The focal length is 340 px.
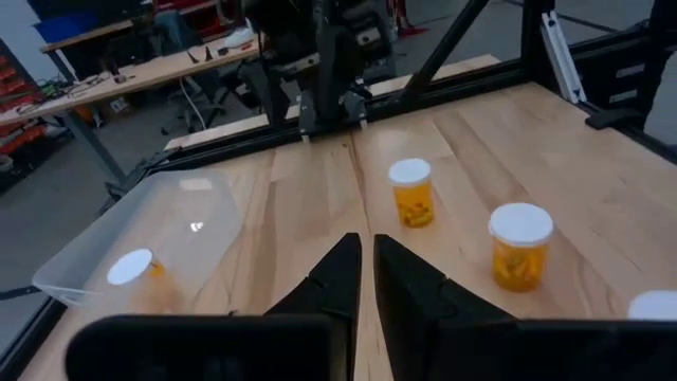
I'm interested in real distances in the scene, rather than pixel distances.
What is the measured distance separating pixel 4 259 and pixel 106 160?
36.20 inches

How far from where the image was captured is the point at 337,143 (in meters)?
0.59

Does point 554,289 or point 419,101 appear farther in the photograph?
point 419,101

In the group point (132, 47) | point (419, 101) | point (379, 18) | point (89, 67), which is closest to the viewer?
point (379, 18)

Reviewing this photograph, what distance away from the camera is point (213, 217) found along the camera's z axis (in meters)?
0.41

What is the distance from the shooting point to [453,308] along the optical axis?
2.42 inches

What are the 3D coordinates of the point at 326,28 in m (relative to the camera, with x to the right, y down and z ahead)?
(-0.013, -0.148, 0.305)

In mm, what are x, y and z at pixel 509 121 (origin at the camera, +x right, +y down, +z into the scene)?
(253, -110, 514)

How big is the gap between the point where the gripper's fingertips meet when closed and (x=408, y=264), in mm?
29

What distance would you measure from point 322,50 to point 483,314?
0.30 metres

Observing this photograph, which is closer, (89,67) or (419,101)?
(419,101)

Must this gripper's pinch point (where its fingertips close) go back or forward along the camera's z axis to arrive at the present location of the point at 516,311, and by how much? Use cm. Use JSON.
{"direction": "forward", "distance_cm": 16.9}

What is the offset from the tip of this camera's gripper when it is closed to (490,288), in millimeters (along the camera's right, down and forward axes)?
(121, 64, 192)

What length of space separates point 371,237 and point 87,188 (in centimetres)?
336.9

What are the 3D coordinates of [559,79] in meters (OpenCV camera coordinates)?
(0.344, -0.180, 0.536)

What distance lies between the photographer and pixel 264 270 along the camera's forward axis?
386mm

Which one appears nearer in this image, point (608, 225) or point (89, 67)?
point (608, 225)

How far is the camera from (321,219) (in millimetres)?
437

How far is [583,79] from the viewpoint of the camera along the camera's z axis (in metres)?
0.59

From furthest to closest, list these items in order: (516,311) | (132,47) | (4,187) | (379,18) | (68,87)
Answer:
(4,187) → (132,47) → (68,87) → (379,18) → (516,311)

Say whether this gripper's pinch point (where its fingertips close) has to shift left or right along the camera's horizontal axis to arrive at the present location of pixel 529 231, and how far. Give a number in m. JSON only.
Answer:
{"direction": "right", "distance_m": 0.132}

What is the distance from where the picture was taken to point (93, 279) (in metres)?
0.39

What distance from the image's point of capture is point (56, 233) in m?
2.42

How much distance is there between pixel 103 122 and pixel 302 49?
4.77 meters

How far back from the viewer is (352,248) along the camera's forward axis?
9.2 cm

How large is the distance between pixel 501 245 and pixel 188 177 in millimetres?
404

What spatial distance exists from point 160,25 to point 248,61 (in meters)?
3.50
